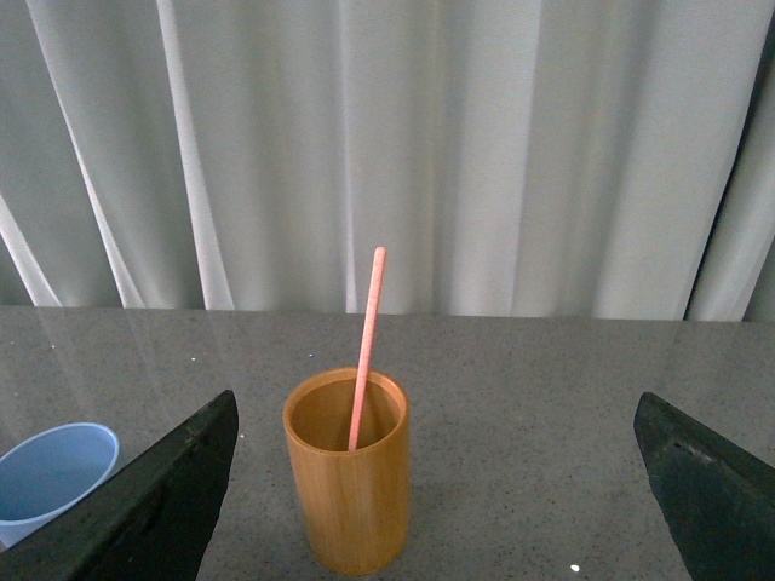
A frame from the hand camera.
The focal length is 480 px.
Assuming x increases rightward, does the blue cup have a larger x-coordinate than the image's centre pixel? no
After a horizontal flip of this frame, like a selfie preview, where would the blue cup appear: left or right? right
